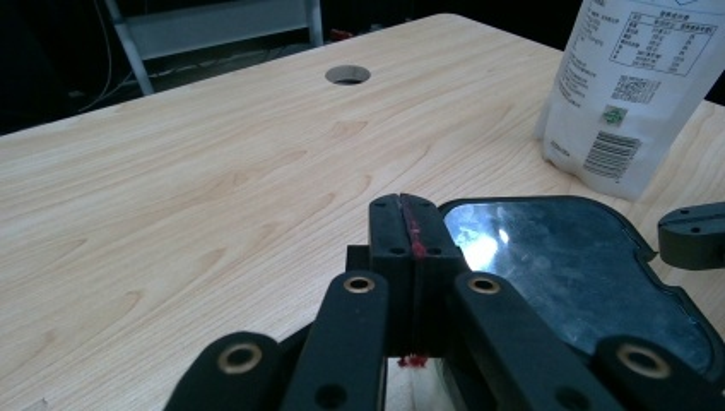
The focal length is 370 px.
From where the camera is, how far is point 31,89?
111.9cm

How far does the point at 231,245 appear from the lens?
23.3 centimetres

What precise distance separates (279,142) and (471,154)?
15.9 centimetres

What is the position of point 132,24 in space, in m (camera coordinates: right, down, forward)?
(-0.787, -0.619, 1.262)

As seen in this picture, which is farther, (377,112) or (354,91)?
(354,91)

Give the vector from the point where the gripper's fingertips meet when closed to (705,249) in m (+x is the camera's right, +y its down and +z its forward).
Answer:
(0.131, 0.012, 0.039)

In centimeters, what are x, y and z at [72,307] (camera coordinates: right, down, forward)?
(-15.8, 5.6, 20.1)

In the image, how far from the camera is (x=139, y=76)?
132.5 centimetres

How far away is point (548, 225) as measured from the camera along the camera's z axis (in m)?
0.125

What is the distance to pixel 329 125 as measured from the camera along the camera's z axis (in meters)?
0.332

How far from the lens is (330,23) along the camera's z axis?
63.34 inches

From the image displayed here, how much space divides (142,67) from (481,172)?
4.719 ft

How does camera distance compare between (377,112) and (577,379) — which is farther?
(377,112)

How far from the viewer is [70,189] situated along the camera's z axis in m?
0.270

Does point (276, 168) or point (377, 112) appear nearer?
point (276, 168)

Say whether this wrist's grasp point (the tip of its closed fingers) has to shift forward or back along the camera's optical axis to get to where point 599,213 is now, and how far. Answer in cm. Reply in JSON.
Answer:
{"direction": "forward", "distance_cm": 2.2}

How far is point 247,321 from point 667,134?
276 millimetres

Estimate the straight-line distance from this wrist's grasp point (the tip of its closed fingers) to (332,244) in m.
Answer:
0.127

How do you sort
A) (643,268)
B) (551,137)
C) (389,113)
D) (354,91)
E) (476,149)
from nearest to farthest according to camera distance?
(643,268), (551,137), (476,149), (389,113), (354,91)

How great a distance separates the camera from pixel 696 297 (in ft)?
0.683

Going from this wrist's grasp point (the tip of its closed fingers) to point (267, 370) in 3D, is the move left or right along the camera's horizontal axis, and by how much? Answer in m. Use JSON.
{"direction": "left", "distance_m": 0.024}

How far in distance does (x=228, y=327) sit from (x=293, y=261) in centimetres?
5.2

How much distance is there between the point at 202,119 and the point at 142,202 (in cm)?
11.0

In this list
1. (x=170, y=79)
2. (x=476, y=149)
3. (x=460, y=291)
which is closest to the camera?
(x=460, y=291)

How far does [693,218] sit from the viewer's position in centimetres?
15.6

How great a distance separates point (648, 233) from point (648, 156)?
0.051m

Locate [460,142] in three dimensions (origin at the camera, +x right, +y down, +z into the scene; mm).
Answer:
(85, -53, 314)
